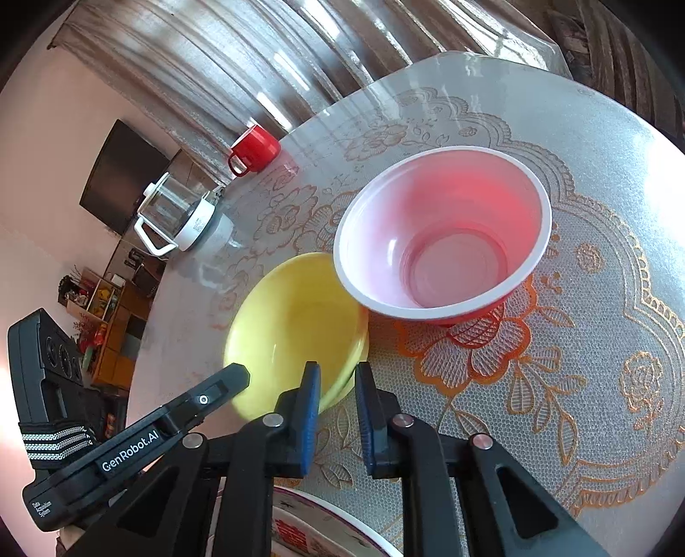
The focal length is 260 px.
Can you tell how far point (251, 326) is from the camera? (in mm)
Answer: approximately 192 mm
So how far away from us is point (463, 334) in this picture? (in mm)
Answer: approximately 133 mm
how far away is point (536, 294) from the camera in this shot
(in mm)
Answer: approximately 116 mm
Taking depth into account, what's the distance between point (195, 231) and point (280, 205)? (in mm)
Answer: approximately 282 mm
